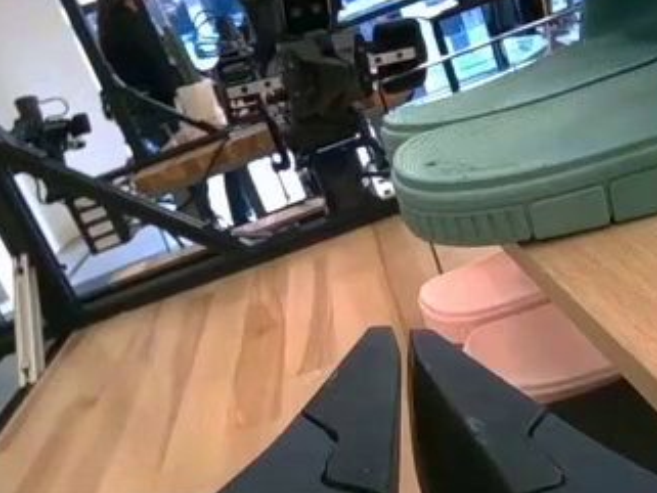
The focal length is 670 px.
<question>Along the viewing direction, how far away is the point at x=596, y=199? Tell me briefly.</question>
<answer>About 0.21 meters from the camera.</answer>
<question>What is the distance between the camera and the point at x=383, y=342? Tell me briefly.</question>
<answer>Approximately 0.10 meters.</answer>
<question>Can you see whether the point at x=78, y=295 or the point at x=248, y=326 is farther from the camera? Answer in a sentence.</question>
<answer>The point at x=78, y=295 is more distant.</answer>
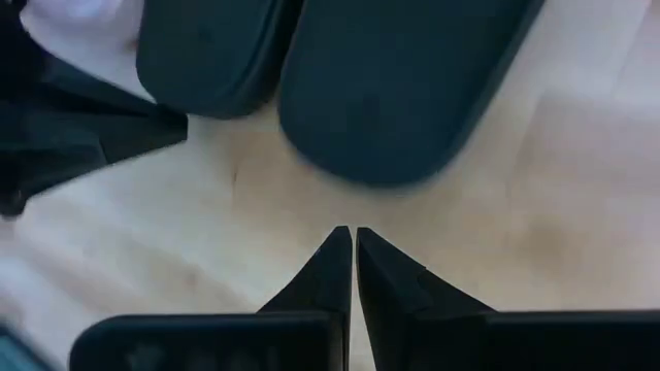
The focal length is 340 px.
<question>Along the viewing direction, how far away is the point at x=141, y=277? Tell me briefly.</question>
<answer>About 0.22 meters from the camera.</answer>
<question>What is the distance between the camera and the point at x=355, y=78? Tell me briefly.</question>
<answer>Approximately 0.10 meters.</answer>
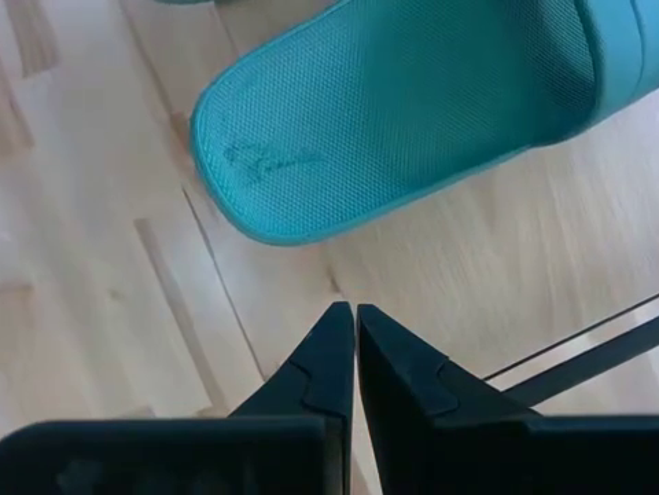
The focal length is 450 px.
<question>Along the viewing direction, how far away is the point at x=251, y=143? Tell me briefly.</question>
<answer>About 0.16 meters from the camera.</answer>
<question>What is the distance between the camera and the point at x=54, y=209? Tell me briefly.</question>
<answer>Approximately 0.33 meters.</answer>
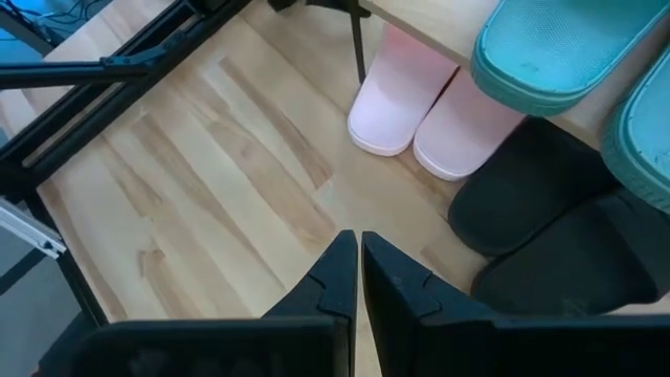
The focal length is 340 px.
<question>Along the viewing direction, how far away is the point at x=38, y=40? Tell me briefly.</question>
<answer>About 1.06 meters from the camera.</answer>
<question>What is the distance between the camera and the point at x=226, y=87? Tell me briefly.</question>
<answer>Approximately 0.45 meters.</answer>
